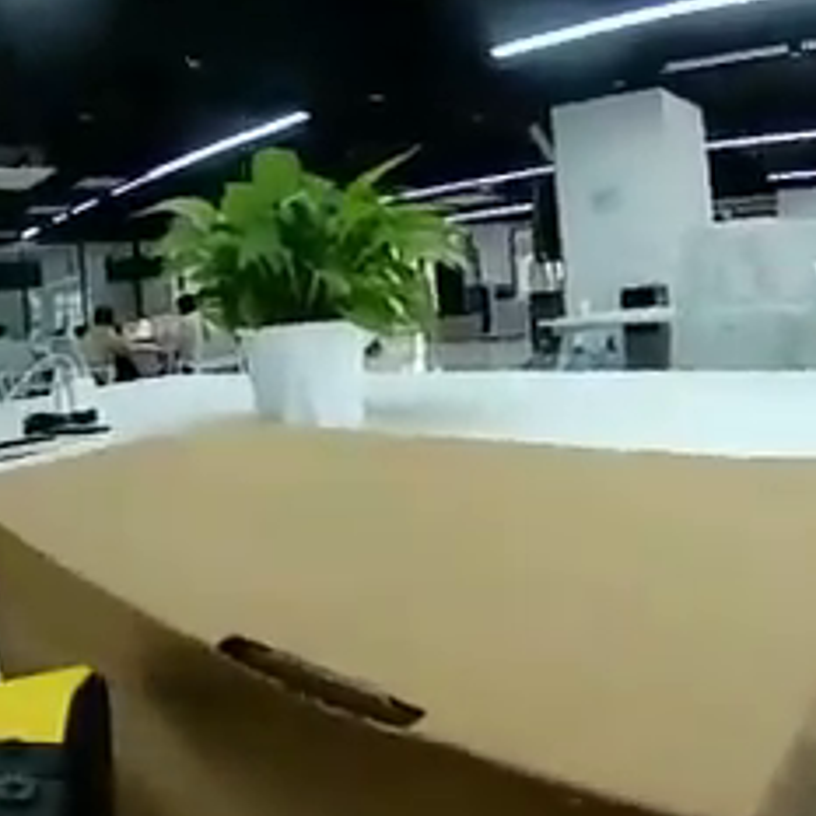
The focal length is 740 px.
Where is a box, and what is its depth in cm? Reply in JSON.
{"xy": [502, 719], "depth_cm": 8.1}
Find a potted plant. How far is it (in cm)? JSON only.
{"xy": [309, 264], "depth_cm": 79.7}
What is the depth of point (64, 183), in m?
5.310
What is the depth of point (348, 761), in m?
0.087
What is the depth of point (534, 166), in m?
5.402
